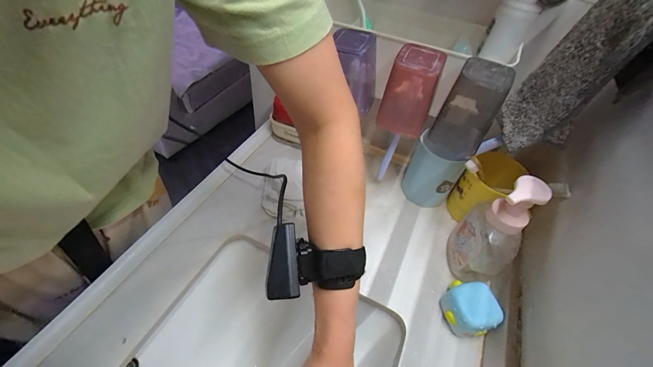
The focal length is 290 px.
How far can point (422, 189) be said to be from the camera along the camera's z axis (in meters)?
0.489

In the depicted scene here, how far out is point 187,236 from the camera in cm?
43.0

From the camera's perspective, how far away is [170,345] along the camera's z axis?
15.51 inches

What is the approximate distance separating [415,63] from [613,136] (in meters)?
0.211

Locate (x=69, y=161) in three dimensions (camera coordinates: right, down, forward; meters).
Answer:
(-0.177, -0.015, 0.202)

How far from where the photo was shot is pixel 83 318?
34.3 cm

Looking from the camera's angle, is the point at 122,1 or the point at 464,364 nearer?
the point at 122,1

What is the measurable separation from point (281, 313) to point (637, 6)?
53.4 centimetres

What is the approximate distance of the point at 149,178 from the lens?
404 mm

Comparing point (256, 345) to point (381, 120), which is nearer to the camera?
point (381, 120)

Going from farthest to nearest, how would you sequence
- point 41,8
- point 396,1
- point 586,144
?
1. point 396,1
2. point 586,144
3. point 41,8

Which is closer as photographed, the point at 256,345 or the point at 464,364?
the point at 464,364

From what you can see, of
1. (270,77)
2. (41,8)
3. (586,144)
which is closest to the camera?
(41,8)

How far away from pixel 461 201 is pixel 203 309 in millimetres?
423

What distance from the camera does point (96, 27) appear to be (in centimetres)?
17.1

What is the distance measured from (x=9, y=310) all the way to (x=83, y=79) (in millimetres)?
356

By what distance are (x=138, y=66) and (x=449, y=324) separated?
417 millimetres

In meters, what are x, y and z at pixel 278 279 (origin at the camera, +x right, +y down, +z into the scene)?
(-0.045, 0.090, 0.275)

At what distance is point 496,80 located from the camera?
1.030 feet

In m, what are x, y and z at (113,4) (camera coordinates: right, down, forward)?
(-0.121, -0.102, 0.167)

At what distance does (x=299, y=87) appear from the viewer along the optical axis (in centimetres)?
23.4

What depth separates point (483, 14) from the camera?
0.377 meters

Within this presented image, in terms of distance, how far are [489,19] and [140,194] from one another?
0.499 m
